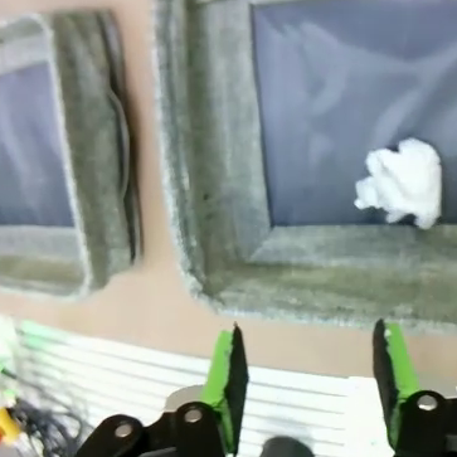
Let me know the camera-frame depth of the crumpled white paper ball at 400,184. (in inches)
11.0in
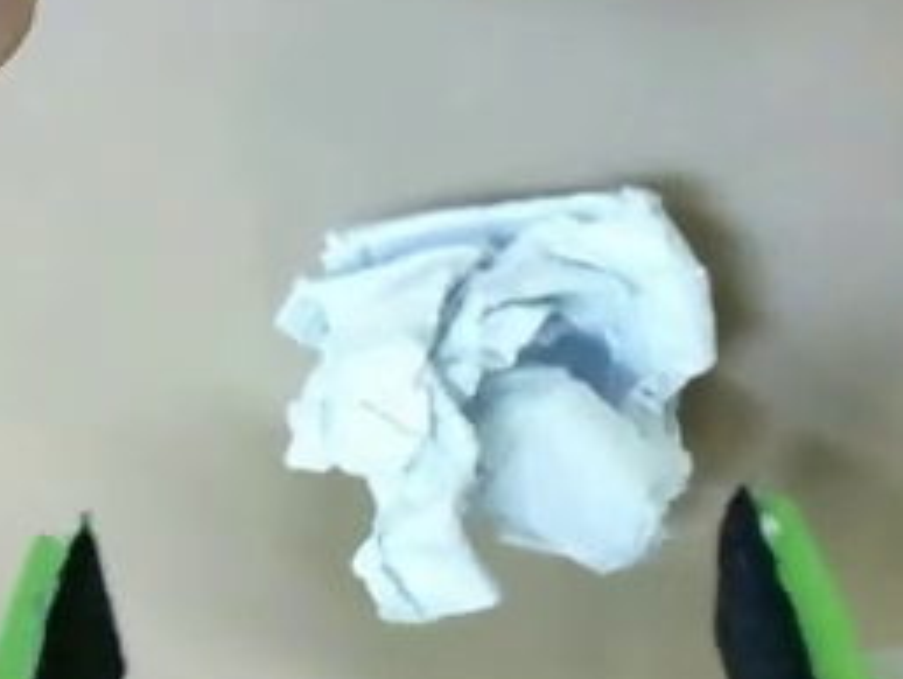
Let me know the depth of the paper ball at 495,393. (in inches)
5.9in
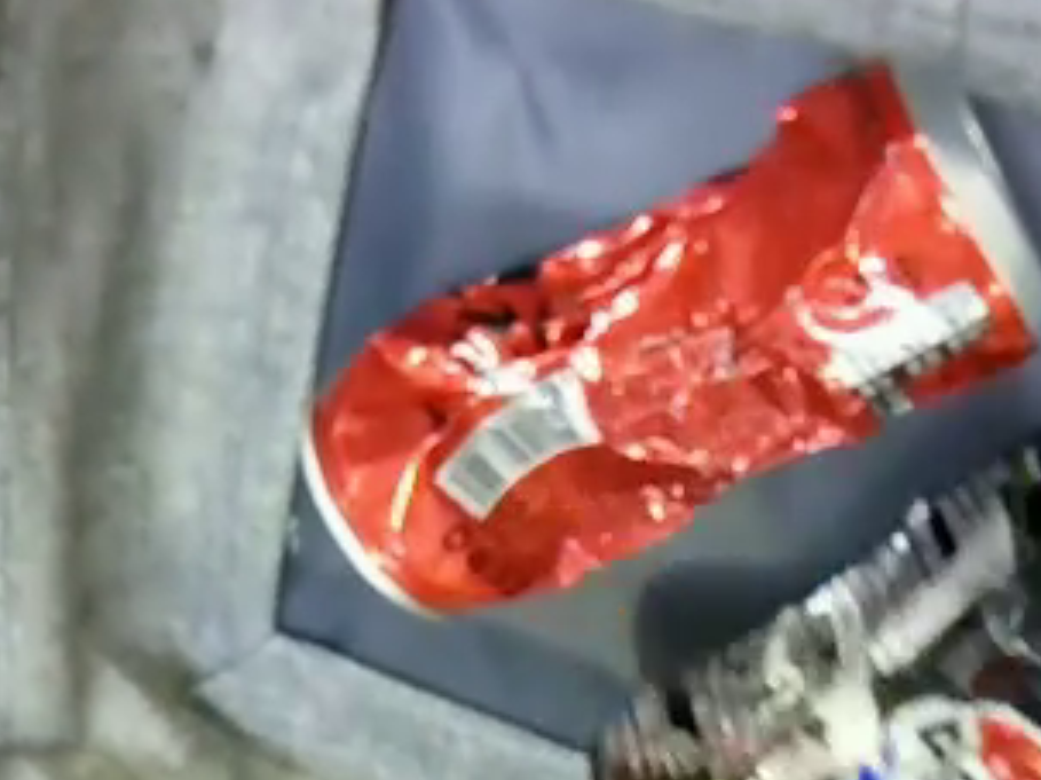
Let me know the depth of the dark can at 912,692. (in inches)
7.9in
